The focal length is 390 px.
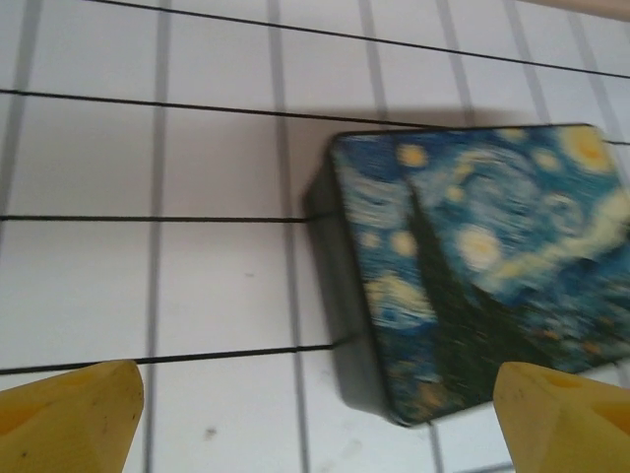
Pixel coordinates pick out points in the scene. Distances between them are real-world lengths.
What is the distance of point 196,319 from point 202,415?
0.06 meters

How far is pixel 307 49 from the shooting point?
374 millimetres

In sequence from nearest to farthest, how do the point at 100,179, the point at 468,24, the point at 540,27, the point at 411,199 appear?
1. the point at 411,199
2. the point at 100,179
3. the point at 468,24
4. the point at 540,27

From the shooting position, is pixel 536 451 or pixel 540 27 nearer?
pixel 536 451

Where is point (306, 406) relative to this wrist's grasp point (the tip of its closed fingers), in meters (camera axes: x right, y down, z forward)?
(-0.006, 0.084, 0.179)

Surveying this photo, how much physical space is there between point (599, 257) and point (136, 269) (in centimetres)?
32.7

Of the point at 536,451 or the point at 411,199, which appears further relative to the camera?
the point at 411,199

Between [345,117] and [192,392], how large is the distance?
26.2 centimetres

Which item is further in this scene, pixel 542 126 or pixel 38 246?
pixel 542 126

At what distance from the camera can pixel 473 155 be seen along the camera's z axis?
270 mm

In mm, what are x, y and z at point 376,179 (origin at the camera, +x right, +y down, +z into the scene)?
(40, -37, 244)

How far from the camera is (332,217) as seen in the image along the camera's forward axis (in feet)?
0.82

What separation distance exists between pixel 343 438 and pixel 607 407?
0.764 ft

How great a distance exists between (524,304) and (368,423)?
13.6 centimetres

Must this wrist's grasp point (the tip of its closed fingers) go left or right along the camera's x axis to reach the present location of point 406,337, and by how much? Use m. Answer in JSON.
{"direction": "right", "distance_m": 0.050}

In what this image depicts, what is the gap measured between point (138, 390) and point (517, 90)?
48.1cm

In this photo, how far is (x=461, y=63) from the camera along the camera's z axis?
0.42 metres

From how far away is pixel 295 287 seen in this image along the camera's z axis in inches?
11.74

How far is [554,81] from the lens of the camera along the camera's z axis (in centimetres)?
45.5

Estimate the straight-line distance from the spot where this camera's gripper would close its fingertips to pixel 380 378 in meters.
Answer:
0.13

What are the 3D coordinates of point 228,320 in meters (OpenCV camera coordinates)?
(-0.060, 0.059, 0.278)

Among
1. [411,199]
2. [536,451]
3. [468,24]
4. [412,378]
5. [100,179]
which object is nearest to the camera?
[536,451]

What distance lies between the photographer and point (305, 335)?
0.947ft

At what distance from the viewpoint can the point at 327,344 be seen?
291mm

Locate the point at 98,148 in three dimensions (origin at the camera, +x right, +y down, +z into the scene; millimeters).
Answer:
(-162, -68, 293)

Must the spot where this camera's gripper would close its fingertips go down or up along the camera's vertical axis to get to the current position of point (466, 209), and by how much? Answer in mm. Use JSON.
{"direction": "up", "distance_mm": 53}

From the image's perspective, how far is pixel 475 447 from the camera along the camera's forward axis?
295 millimetres
